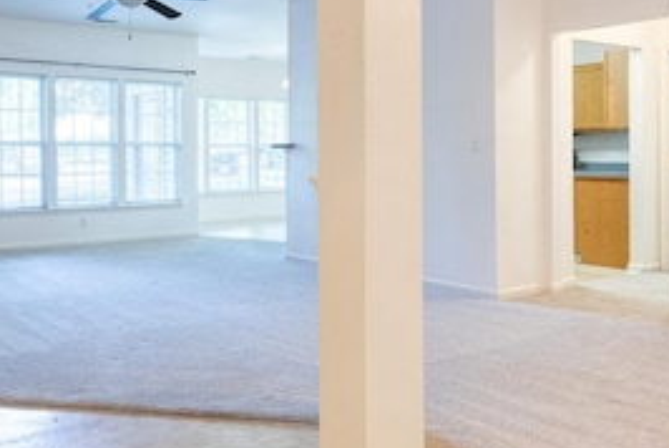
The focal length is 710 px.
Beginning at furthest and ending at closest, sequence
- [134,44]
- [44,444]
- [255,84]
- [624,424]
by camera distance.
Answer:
1. [255,84]
2. [134,44]
3. [624,424]
4. [44,444]

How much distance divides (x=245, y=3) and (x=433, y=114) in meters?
2.50

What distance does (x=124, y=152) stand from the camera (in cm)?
871

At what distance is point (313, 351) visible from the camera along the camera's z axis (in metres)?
4.02

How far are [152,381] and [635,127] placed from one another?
5623 millimetres

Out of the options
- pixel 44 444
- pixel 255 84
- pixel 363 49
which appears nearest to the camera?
pixel 363 49

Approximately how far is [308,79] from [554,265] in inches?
107

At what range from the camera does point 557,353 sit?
4.28 m

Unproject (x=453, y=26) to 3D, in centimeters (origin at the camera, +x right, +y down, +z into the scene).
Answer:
(89, -158, 591)

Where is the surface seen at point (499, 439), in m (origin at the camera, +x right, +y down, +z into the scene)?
(0.57, 0.79, 3.00)

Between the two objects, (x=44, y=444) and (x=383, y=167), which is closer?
(x=383, y=167)

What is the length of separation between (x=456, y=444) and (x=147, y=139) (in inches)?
274

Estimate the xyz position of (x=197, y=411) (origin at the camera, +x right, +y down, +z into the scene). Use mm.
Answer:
(-591, 781, 3032)

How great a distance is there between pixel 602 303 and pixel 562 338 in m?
1.24

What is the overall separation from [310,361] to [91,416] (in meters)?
1.28

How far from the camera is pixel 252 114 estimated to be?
1144 centimetres

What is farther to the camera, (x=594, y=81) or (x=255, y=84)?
(x=255, y=84)

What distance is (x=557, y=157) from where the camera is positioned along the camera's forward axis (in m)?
6.11

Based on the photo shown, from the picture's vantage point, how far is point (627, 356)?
431 cm

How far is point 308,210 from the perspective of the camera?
7181 millimetres

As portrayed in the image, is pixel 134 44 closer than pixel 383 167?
No

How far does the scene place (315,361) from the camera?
3.83 meters

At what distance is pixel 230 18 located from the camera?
8063mm
